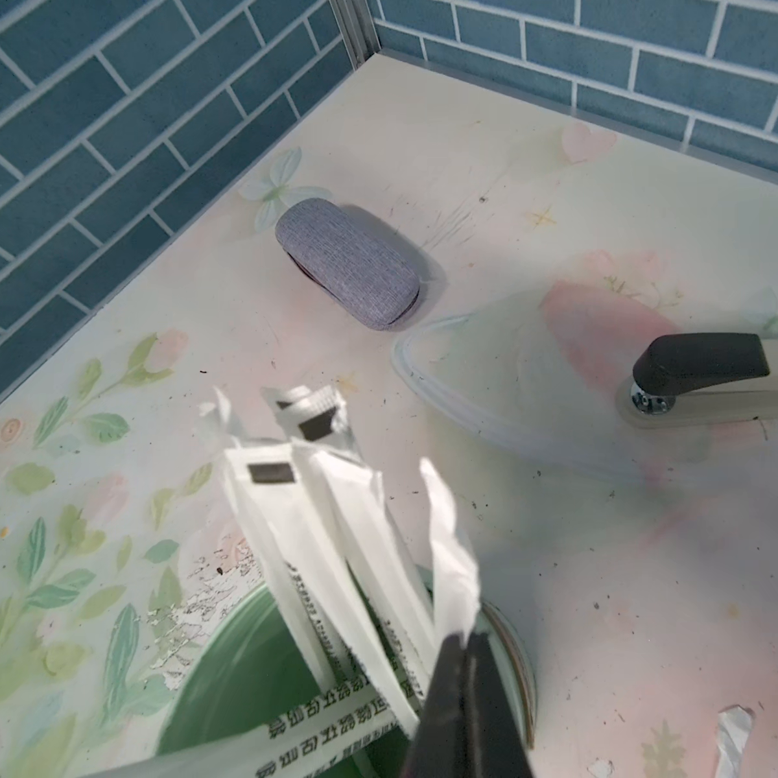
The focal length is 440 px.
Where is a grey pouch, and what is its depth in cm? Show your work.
Position in the image: (351, 263)
Edge pixels: (323, 288), (370, 235)
Size in pixels = √((370 − 323)² + (288 − 235)²) = 71 px
True size ≈ 5.7 cm
Distance from the camera = focal length × true size ÷ size in pixels = 440 × 5.7 ÷ 71 = 35.3 cm
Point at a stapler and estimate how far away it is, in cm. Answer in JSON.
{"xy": [705, 377], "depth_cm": 24.6}
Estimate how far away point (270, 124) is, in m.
0.548
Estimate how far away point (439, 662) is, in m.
0.084
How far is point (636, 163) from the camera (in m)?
0.393
